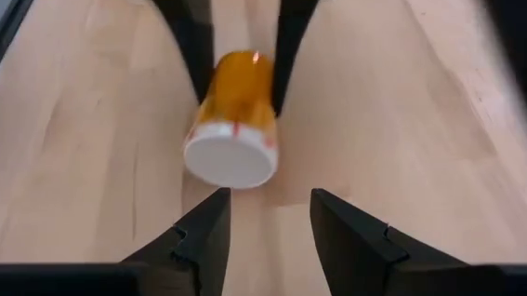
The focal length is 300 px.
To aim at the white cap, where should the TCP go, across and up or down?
That's 1.8 centimeters left and 0.4 centimeters up.
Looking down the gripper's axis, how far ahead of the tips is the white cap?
Looks like 2.7 centimeters.
